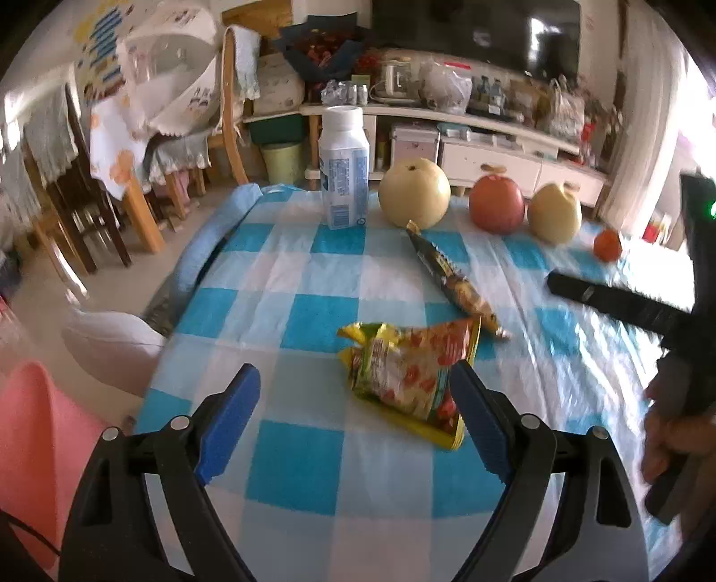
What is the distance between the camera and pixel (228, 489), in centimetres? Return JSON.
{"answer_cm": 12.3}
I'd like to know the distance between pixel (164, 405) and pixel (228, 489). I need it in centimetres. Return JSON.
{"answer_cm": 8.2}
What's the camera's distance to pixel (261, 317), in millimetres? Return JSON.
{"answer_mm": 218}
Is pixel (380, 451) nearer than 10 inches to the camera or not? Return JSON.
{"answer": true}
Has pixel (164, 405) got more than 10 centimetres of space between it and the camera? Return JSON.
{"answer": true}
